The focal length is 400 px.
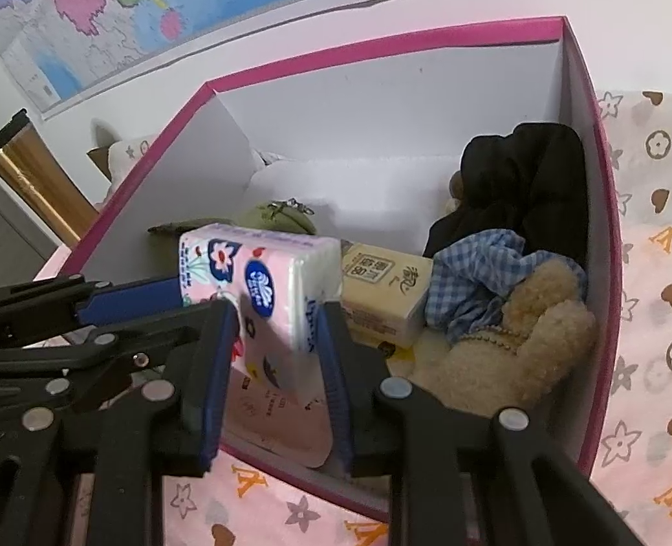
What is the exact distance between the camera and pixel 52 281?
158mm

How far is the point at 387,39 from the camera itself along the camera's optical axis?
0.219m

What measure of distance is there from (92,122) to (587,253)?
65.4 centimetres

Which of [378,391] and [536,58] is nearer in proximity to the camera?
[378,391]

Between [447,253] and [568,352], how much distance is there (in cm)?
9.2

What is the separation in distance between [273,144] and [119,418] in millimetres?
319

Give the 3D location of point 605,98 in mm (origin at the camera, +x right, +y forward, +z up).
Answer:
(186, 202, 104)

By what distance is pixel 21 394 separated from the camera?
0.265 feet

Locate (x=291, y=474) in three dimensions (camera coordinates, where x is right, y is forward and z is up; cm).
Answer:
(-1.0, 10.3, -5.8)

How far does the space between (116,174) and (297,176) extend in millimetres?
329

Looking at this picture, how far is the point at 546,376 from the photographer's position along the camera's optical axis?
113mm

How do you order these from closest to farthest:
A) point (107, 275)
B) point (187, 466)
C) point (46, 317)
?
point (187, 466)
point (46, 317)
point (107, 275)

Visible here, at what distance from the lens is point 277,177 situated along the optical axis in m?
0.356

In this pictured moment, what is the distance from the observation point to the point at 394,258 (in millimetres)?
225

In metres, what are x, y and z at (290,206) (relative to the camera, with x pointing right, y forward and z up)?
(-0.028, 0.243, 0.041)

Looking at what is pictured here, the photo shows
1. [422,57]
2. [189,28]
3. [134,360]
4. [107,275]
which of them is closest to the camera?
[134,360]

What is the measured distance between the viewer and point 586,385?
0.102 meters

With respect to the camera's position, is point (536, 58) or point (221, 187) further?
point (221, 187)

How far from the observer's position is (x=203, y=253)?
0.144 meters

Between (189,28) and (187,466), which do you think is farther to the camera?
(189,28)

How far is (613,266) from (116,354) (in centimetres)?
15.6

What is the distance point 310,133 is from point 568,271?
25.0 cm

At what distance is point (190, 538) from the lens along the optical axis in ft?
0.621
